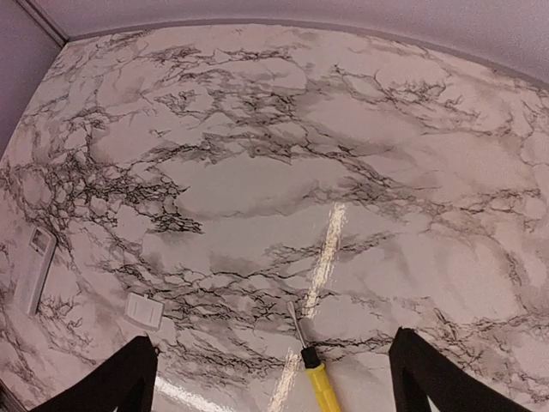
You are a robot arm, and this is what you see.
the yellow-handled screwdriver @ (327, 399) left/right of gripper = right
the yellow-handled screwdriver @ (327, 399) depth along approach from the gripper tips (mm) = 62
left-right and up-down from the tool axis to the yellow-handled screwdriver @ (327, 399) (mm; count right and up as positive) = [52, -173]
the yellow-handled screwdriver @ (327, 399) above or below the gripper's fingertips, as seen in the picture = below
